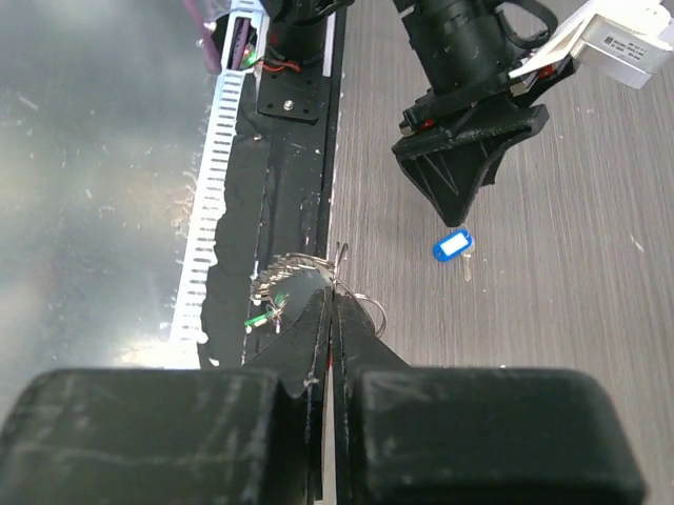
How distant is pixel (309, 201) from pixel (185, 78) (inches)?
Pixel (185, 78) and pixel (309, 201) sit about 7.8 inches from each other.
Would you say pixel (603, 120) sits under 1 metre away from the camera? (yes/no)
yes
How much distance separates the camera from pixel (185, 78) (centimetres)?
Looking through the camera, pixel (185, 78) is about 45.5 centimetres away.
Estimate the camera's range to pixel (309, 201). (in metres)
From the lens, pixel (309, 201) is about 0.437 metres away.
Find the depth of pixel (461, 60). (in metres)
Pixel (461, 60) is at a depth of 0.252 metres.
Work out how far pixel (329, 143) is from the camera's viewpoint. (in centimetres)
From the viewpoint of this photo, pixel (329, 143) is 46.2 centimetres away.
